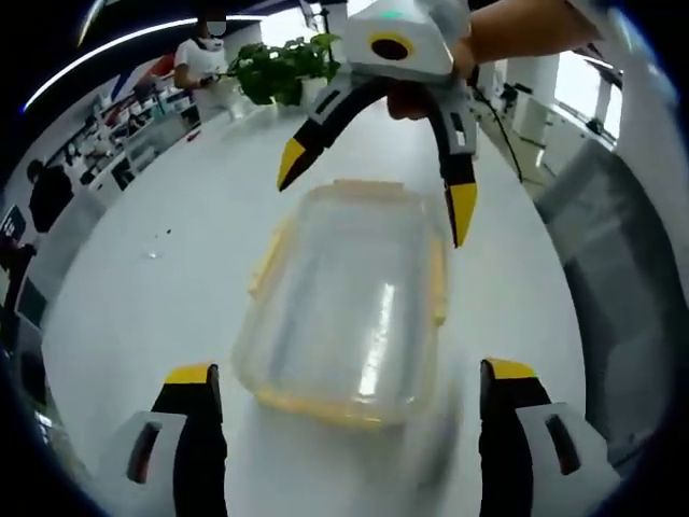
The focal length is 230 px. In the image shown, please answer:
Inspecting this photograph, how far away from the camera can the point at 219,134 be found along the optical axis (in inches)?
23.76

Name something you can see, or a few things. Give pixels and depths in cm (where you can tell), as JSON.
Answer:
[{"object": "clear food container", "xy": [350, 296]}, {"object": "yellow latch", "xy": [269, 259]}, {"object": "white counter", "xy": [162, 269], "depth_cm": 24.5}]

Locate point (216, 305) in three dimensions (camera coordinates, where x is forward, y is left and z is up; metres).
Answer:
(0.208, 0.140, -0.048)

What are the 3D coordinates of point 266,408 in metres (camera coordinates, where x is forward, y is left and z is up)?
(0.147, 0.068, -0.120)

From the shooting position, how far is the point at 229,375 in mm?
163

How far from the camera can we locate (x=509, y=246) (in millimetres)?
231

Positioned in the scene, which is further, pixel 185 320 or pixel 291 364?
pixel 185 320

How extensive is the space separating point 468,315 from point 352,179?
0.801ft

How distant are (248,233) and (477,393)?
0.303 metres

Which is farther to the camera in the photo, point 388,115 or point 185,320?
point 388,115

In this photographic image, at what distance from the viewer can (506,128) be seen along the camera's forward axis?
2650mm

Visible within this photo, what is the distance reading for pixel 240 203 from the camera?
31.6 centimetres

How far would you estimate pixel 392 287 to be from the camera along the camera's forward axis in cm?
21.1

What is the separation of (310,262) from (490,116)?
4.582 m

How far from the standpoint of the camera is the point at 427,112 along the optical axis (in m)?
0.158

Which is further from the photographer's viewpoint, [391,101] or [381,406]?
[391,101]

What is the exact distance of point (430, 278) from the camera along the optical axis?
21.3cm

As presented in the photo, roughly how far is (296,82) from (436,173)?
512 millimetres
